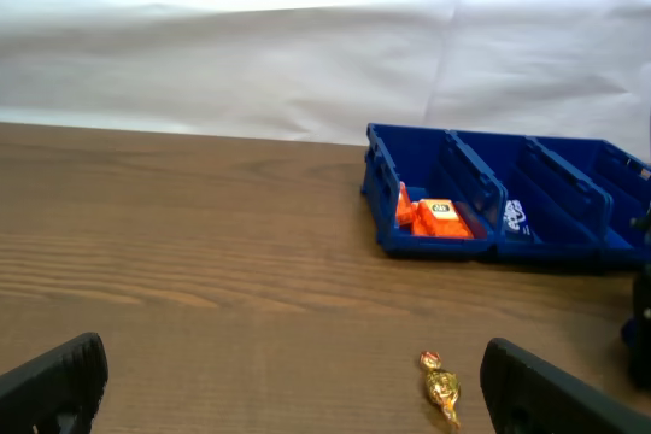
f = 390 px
the blue three-part tray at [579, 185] left-right relation to gripper: Right
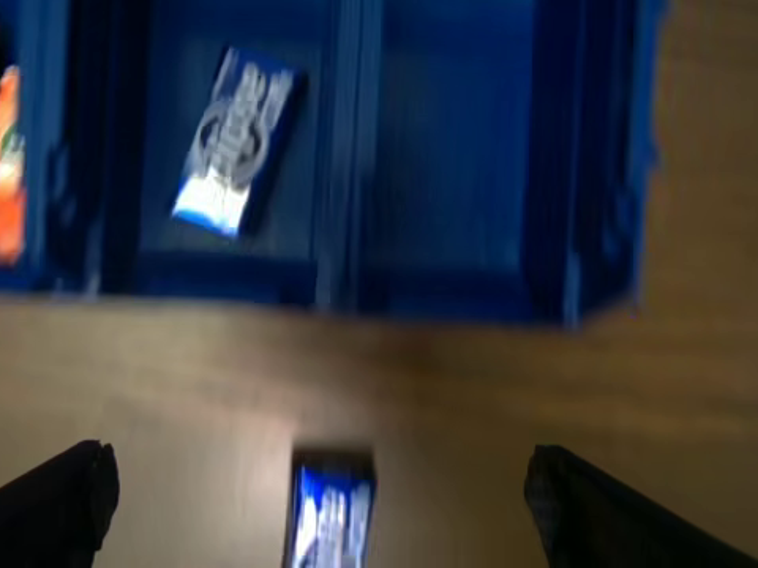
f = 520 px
the blue pack at [243, 123] left-right relation to gripper: Left
